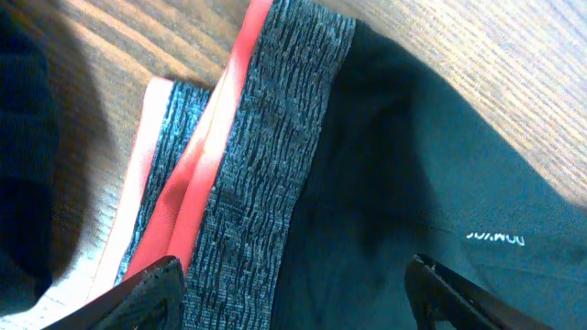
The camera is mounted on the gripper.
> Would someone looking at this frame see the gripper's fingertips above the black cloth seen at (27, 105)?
No.
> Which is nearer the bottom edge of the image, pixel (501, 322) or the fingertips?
Pixel (501, 322) is nearer the bottom of the image than the fingertips.
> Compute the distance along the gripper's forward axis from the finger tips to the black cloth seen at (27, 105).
About 2.8 cm along the axis.
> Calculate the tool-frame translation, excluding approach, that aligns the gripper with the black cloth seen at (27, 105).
It's 9.0 cm to the left and 4.6 cm up in the gripper's frame.
